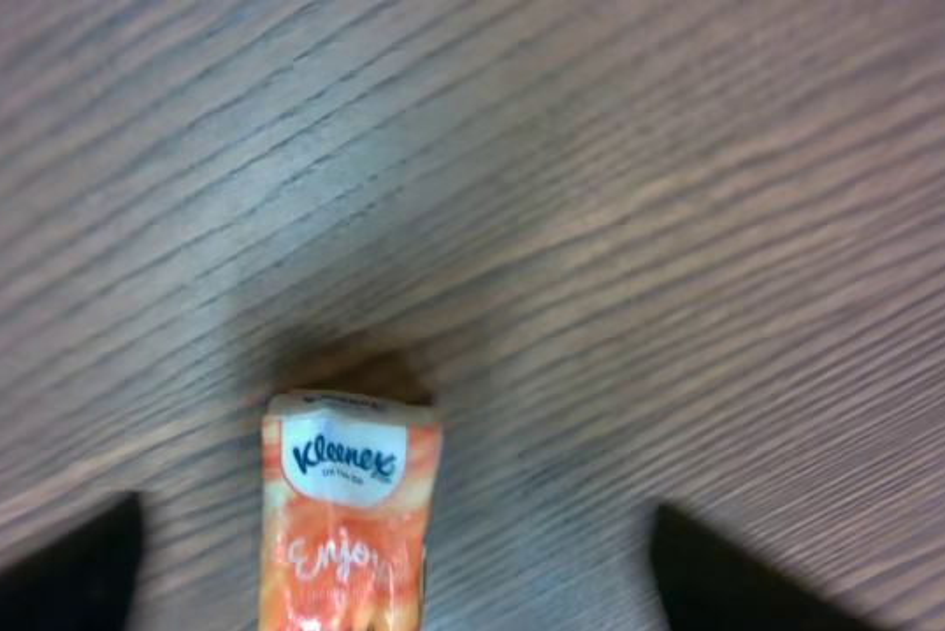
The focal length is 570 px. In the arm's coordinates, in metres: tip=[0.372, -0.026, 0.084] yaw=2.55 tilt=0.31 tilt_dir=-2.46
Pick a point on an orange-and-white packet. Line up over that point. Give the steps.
Orange-and-white packet: pixel (348, 445)
Going straight down, the gripper lands at: (379, 406)
Gap right in the picture ≈ -0.008 m
Gap up in the picture ≈ -0.009 m
Picture right, in the arm's axes = (cos(yaw), sin(yaw)) = (cos(2.55), sin(2.55)) = (-0.830, 0.558)
Picture up, in the arm's axes = (-sin(yaw), cos(yaw)) = (-0.558, -0.830)
Move = gap right * picture right + gap up * picture up = -0.008 * (-0.830, 0.558) + (-0.009) * (-0.558, -0.830) = (0.012, 0.003) m
Goal = tip + move = (0.372, -0.026) + (0.012, 0.003) = (0.384, -0.023) m
Length of the move = sqrt(0.012^2 + 0.003^2) = 0.012 m
Lined up already (within 0.02 m)? 0.012 < 0.02, so yes
